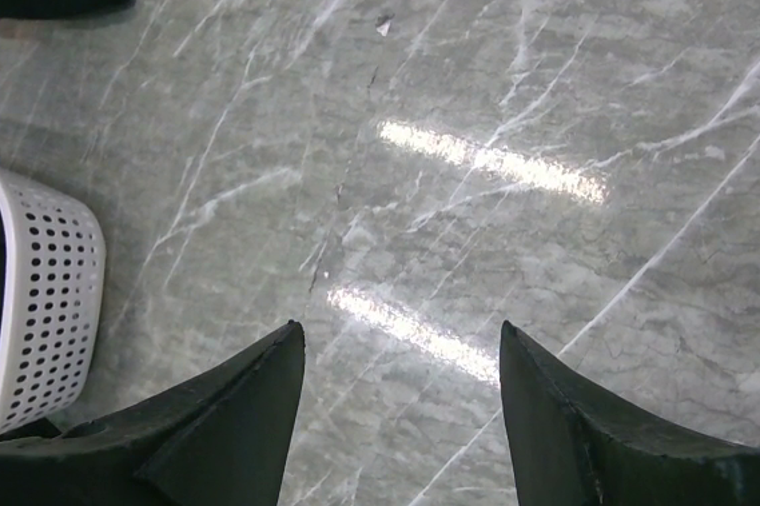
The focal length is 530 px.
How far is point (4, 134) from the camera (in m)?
0.540
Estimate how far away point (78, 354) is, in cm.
44.2
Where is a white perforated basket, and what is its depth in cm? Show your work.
Position in the image: (55, 243)
Edge pixels: (42, 186), (42, 417)
Apparent size = 417 - 186 = 231 px
Real size: about 19.3 cm
Distance = focal length * real size / apparent size = 530 * 19.3 / 231 = 44.3 cm
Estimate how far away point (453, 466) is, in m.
0.305
